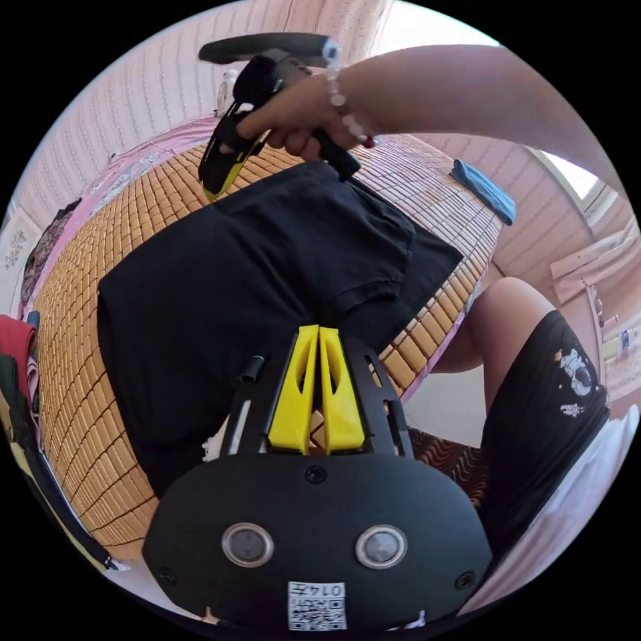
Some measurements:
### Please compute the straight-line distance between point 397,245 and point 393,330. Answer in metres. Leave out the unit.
0.122

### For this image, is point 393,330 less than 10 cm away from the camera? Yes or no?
no

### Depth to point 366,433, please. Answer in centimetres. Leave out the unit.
6.3

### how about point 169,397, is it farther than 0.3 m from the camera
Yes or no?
no

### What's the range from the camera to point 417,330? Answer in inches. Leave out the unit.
7.9

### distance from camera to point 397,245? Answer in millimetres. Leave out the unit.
228

